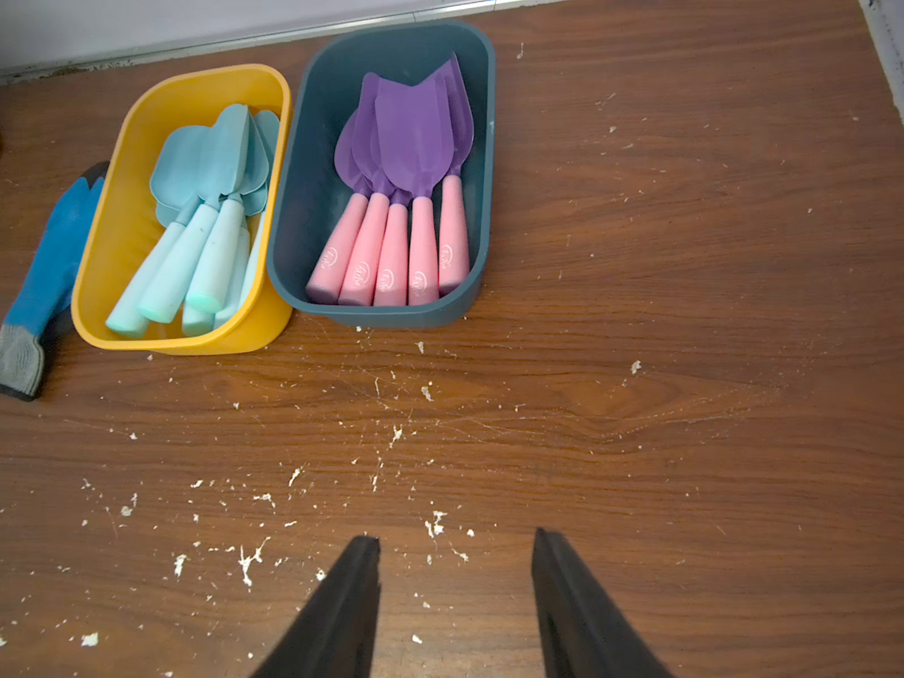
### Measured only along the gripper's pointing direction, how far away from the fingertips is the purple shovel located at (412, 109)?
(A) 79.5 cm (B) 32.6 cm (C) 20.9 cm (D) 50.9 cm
B

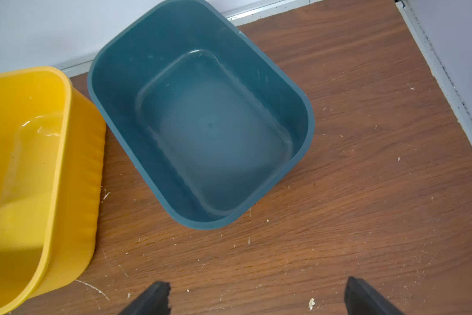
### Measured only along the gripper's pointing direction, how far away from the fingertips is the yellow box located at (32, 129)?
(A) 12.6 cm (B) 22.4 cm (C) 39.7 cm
B

